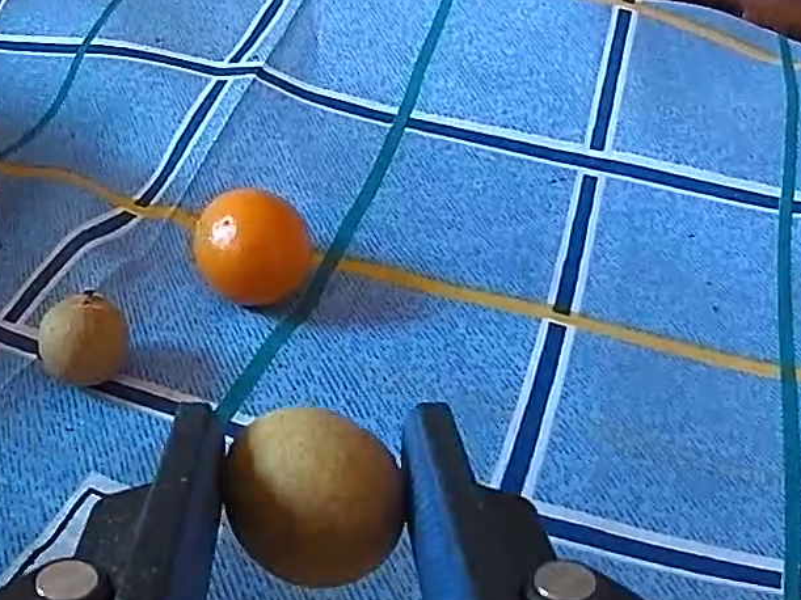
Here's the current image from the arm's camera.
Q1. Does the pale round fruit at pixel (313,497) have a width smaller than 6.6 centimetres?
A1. Yes.

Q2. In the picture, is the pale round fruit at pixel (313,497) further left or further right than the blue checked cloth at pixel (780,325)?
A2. Left.

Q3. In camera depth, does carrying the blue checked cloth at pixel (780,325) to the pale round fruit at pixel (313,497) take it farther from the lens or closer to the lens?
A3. Closer.

